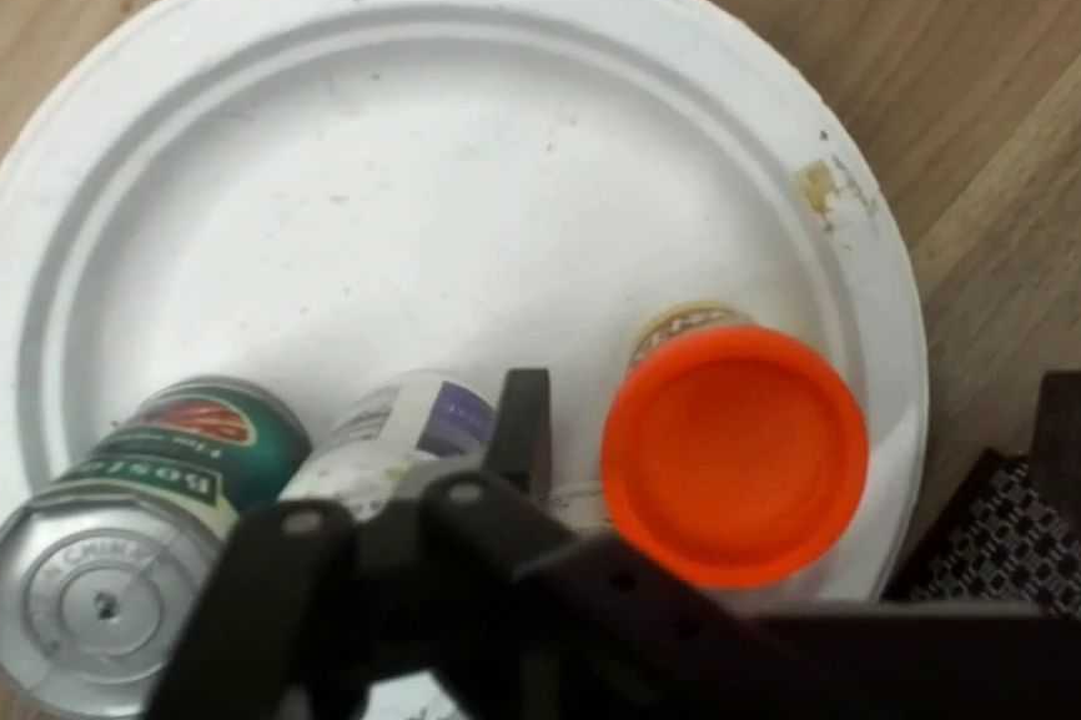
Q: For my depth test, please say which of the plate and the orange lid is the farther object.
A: The plate sits farther back.
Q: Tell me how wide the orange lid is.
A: That'd be about 4.9 cm.
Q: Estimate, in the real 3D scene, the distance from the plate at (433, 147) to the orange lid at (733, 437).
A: Somewhere around 9.5 cm.
